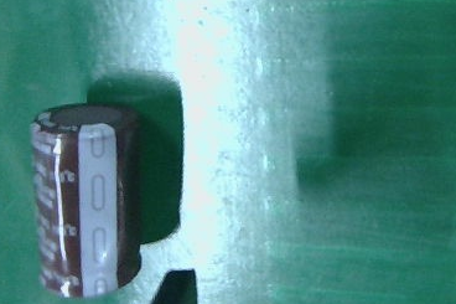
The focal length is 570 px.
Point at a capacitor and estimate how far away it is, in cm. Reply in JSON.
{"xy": [87, 183], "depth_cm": 17.1}
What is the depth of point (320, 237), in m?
0.181
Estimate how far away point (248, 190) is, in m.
0.183
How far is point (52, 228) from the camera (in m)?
0.175
